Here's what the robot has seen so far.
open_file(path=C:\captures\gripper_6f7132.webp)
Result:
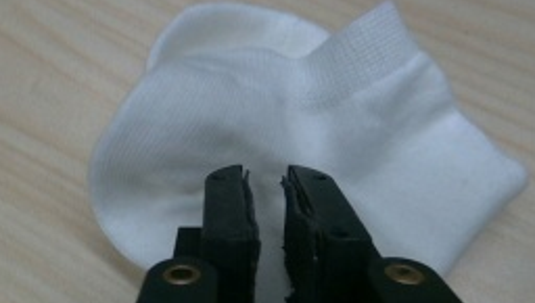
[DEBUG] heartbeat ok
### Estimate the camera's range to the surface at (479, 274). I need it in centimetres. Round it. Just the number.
12

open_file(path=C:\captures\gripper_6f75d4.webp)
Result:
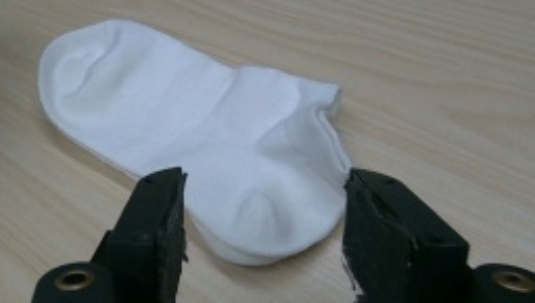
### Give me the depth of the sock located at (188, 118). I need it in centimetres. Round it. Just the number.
22

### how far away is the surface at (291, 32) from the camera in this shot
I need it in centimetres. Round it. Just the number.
27

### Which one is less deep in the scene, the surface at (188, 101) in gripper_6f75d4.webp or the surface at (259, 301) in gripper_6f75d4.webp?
surface at (259, 301) in gripper_6f75d4.webp

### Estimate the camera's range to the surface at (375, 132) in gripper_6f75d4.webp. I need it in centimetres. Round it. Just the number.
22

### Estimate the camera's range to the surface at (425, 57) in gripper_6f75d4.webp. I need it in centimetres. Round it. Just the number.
25

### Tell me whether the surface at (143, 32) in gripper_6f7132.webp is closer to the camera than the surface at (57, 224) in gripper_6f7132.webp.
No.

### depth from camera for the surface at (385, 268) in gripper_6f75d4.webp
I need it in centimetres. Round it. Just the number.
8

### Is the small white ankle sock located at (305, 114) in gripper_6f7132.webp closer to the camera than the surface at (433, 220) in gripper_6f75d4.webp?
No.

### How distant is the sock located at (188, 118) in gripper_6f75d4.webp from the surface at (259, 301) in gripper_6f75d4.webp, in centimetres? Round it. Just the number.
10

